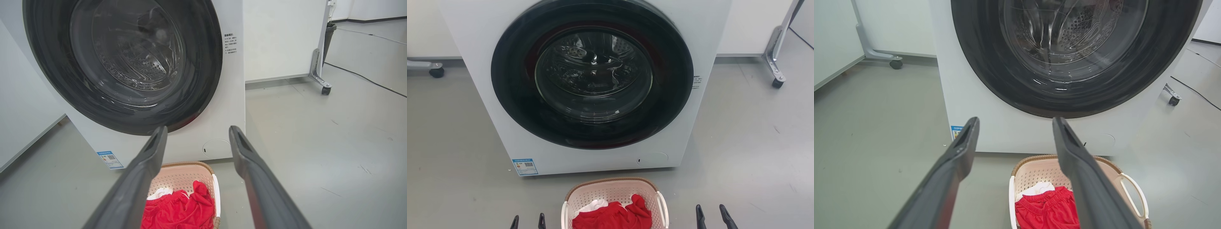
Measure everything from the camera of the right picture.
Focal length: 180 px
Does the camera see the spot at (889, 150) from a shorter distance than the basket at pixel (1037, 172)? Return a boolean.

False

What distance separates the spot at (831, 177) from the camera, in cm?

53.8 cm

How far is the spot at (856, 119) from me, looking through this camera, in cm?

75.1 cm

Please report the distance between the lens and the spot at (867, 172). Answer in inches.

22.5 in

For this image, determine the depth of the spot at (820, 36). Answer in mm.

800 mm

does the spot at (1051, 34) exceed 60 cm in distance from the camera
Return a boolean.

False

